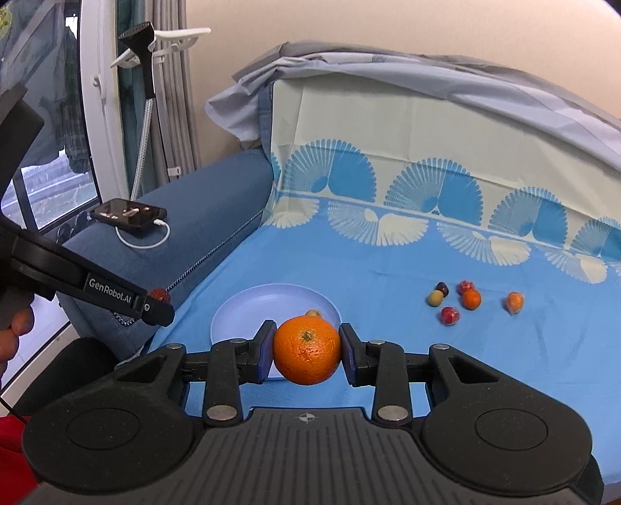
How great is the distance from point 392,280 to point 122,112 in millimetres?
1100

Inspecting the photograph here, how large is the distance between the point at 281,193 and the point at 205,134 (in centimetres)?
57.9

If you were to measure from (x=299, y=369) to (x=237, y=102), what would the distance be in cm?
88.0

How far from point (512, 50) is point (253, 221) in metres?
0.967

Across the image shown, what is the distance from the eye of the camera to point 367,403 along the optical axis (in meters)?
0.325

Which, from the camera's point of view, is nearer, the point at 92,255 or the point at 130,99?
the point at 92,255

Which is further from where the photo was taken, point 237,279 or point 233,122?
point 233,122

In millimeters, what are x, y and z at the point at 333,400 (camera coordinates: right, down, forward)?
(30, 176, 335)

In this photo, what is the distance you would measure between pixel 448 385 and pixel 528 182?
0.822 meters

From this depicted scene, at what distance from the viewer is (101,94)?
80.3 cm

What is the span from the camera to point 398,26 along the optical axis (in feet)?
2.130

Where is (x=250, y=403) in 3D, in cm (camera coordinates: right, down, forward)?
(-7.6, 18.2, 33.6)

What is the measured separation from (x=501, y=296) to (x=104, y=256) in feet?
2.354

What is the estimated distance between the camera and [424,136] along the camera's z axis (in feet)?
2.211

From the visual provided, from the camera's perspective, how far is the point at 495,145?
61.3cm

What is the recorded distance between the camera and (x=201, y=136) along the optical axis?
3.669 feet

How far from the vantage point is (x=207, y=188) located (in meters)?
0.611

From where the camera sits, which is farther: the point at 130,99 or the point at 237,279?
the point at 130,99

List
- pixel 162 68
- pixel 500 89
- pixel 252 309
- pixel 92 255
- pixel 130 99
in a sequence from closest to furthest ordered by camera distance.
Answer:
pixel 92 255 → pixel 252 309 → pixel 500 89 → pixel 162 68 → pixel 130 99

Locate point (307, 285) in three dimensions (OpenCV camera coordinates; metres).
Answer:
(-0.004, 0.047, 0.553)

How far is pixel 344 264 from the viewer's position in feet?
2.003

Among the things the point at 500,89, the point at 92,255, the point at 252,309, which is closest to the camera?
the point at 92,255

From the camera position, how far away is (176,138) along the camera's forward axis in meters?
1.002
